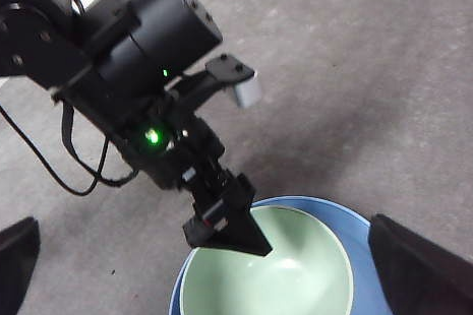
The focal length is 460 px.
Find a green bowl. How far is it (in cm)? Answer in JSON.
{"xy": [276, 309], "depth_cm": 38.8}
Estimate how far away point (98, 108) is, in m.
0.27
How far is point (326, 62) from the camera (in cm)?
57.3
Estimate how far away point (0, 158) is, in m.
0.68
